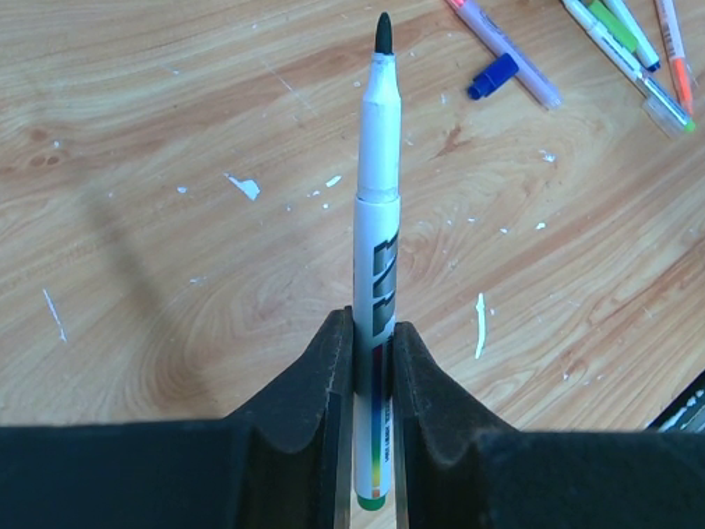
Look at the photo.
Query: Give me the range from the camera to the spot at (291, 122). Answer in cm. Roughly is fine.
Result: 26
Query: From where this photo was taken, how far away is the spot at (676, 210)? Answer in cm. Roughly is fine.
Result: 35
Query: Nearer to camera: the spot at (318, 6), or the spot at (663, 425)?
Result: spot at (318, 6)
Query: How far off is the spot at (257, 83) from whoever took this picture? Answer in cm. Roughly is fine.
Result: 26
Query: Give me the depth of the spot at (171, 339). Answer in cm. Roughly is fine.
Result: 23
